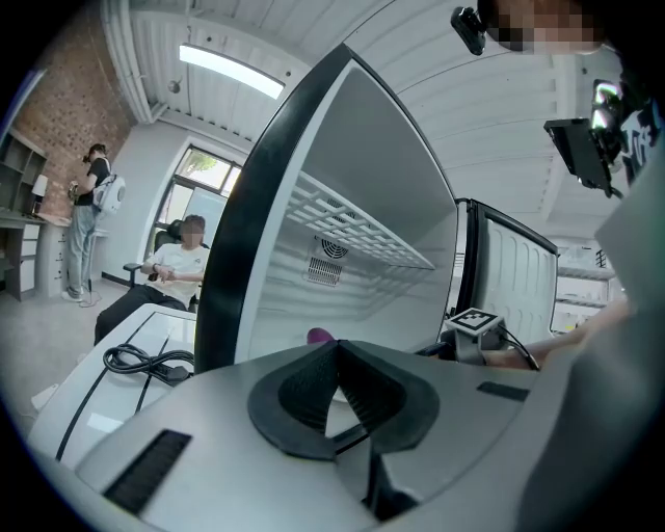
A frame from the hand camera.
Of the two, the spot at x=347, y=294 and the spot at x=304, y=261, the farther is the spot at x=347, y=294.
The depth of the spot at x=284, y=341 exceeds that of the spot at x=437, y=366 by 246 mm.
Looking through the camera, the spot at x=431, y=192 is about 297 mm away.
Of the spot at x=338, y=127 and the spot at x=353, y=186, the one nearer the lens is the spot at x=338, y=127.
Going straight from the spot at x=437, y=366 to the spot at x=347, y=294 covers 358 mm.
